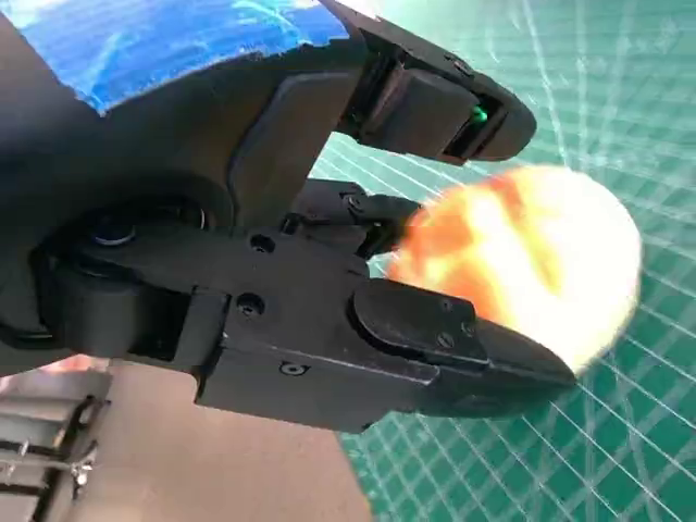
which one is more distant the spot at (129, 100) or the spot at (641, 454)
the spot at (641, 454)
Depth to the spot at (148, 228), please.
around 6.3 centimetres
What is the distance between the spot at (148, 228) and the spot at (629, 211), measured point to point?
around 14.2 centimetres
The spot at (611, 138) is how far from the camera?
around 15.5 centimetres
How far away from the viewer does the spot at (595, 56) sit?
around 17.9 centimetres
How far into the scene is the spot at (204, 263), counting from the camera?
around 6.4 centimetres
